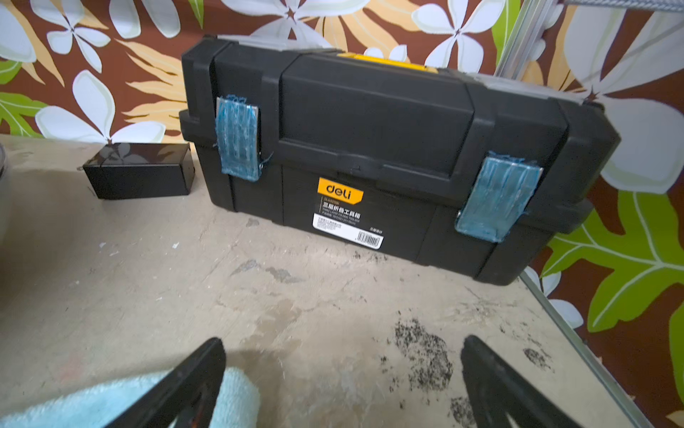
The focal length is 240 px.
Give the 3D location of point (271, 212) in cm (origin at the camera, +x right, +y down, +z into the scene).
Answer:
(-8.7, -0.1, 30.6)

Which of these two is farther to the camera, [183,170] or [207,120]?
[183,170]

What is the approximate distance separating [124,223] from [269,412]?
10.51 inches

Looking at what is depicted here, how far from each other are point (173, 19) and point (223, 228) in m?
0.333

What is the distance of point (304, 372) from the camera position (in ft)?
0.616

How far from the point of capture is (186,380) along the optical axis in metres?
0.070

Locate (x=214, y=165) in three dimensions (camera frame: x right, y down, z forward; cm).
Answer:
(-14.9, -5.3, 28.3)

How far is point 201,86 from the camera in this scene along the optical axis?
0.233 meters

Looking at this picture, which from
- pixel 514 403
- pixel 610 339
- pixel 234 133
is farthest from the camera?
pixel 610 339

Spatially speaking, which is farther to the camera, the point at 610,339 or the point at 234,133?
the point at 610,339

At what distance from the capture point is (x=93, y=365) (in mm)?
174

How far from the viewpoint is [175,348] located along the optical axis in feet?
0.618

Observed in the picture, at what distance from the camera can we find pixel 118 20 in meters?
0.373

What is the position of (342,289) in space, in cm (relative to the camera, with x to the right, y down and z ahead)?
(0.3, 7.5, 25.3)

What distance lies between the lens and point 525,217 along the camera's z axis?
8.44 inches

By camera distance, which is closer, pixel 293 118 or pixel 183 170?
pixel 293 118

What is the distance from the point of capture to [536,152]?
0.649ft

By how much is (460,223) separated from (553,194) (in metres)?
0.074

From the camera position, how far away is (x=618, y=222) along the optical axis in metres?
0.265

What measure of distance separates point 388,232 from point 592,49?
34.4cm

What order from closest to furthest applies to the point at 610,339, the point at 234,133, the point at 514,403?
the point at 514,403
the point at 234,133
the point at 610,339

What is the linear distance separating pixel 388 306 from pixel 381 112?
0.570 feet
